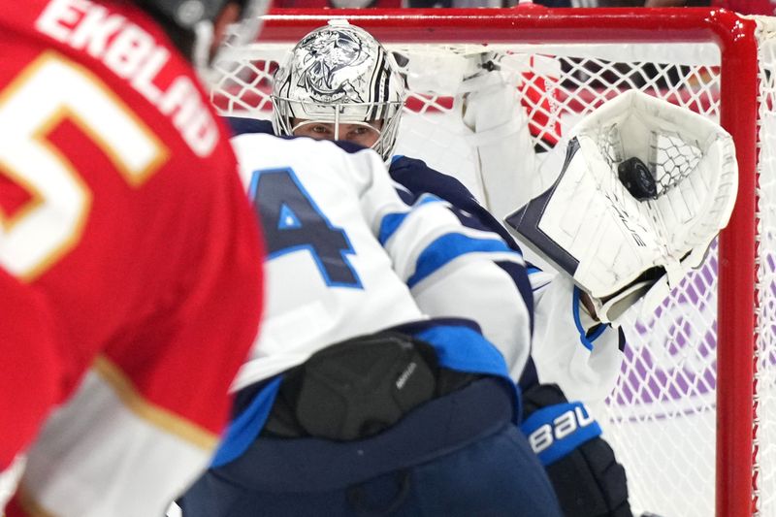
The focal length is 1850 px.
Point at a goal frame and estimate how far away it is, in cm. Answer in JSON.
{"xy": [729, 118], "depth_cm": 378.4}
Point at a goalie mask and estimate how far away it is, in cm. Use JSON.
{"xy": [339, 84], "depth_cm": 371.7}
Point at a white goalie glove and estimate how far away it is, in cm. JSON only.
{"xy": [633, 201], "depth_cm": 353.9}
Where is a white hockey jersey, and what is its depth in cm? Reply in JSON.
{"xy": [366, 256], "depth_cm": 288.4}
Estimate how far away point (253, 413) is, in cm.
285.1
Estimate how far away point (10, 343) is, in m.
1.983
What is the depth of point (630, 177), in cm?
359.4
